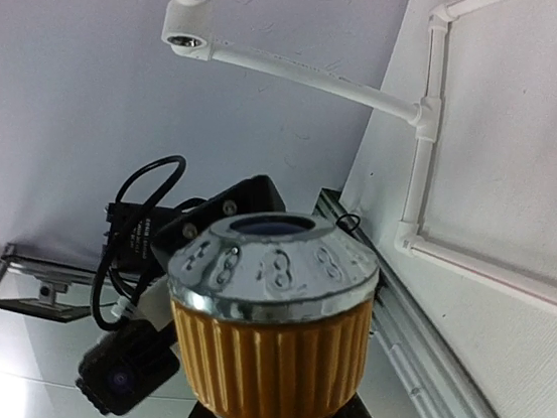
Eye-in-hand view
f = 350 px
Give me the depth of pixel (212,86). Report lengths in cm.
61.0

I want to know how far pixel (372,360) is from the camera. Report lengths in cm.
54.8

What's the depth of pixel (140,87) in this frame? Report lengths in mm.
577

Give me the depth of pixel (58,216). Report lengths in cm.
65.6

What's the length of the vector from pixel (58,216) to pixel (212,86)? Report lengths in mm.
434

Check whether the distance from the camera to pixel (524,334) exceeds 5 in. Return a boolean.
true

